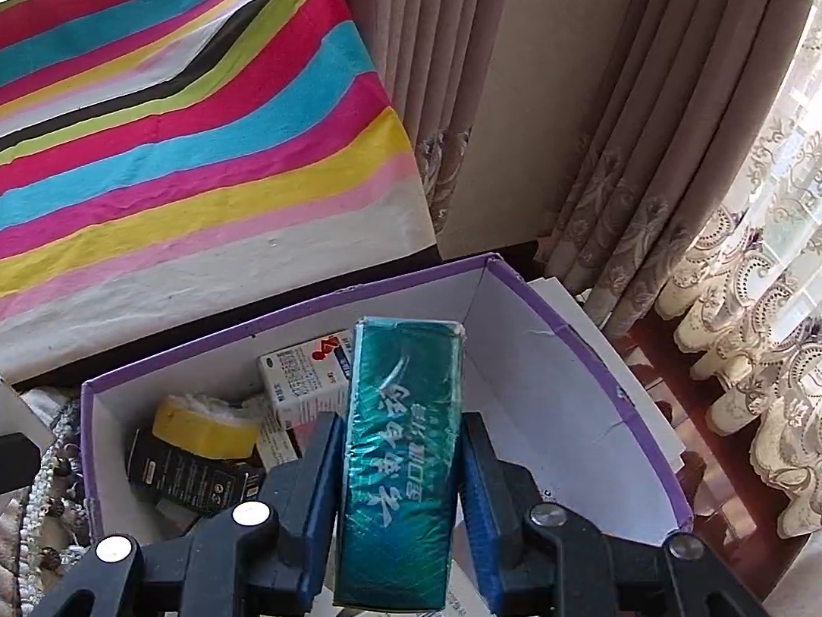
Q: Identify the yellow sponge and give its position relative to the camera as x, y, z in centimetres, using the axes x forward, y right, z up.
A: (26.4, -11.6, -7.9)
